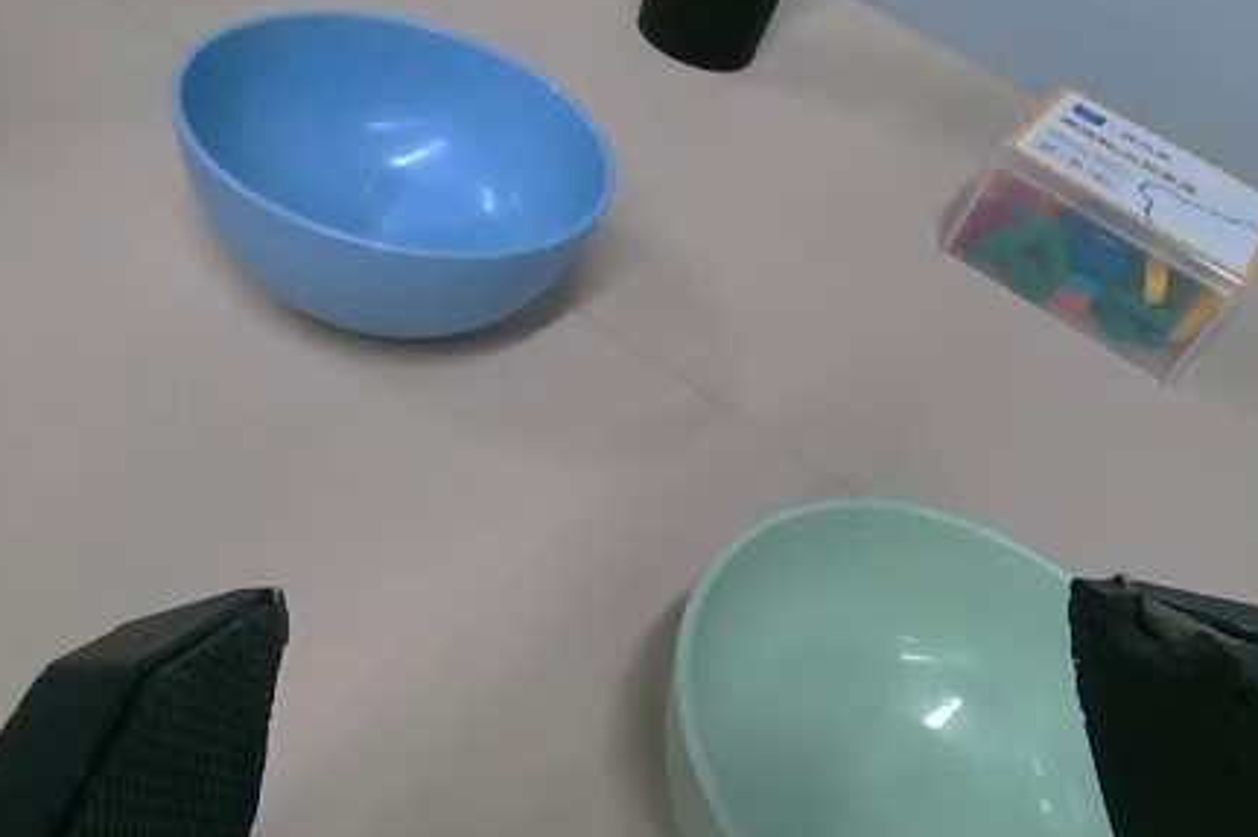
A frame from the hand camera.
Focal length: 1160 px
check: width of the blue bowl at (395, 173) < 20 centimetres?
Yes

What distance is the blue bowl at (395, 173) from the camera at? A rough figure will do. Write numbers in words.
Thirty-nine centimetres

